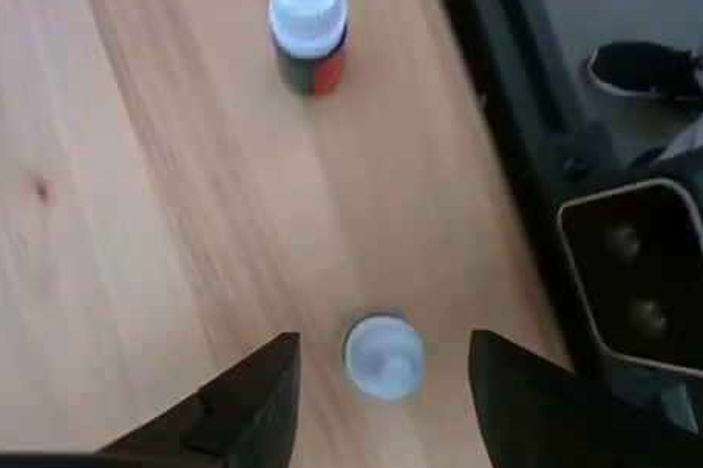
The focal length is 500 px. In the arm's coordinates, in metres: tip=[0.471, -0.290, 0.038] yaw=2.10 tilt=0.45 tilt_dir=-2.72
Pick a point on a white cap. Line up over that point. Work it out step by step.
White cap: at (306, 25)
Going straight down, the gripper lands at: (378, 347)
Gap right in the image ≈ -0.019 m
Gap up in the image ≈ 0.074 m
Image right, in the arm's axes = (cos(yaw), sin(yaw)) = (cos(2.10), sin(2.10)) = (-0.505, 0.863)
Image up, in the arm's axes = (-sin(yaw), cos(yaw)) = (-0.863, -0.505)
Move = gap right × image right + gap up × image up = -0.019 × (-0.505, 0.863) + 0.074 × (-0.863, -0.505) = (-0.054, -0.054) m
New position = tip + move = (0.471, -0.290) + (-0.054, -0.054) = (0.417, -0.344) m
Length of the move = √((-0.054)² + (-0.054)²) = 0.076 m
Lined up to begin with (within 0.02 m)? 0.076 ≥ 0.02, so no
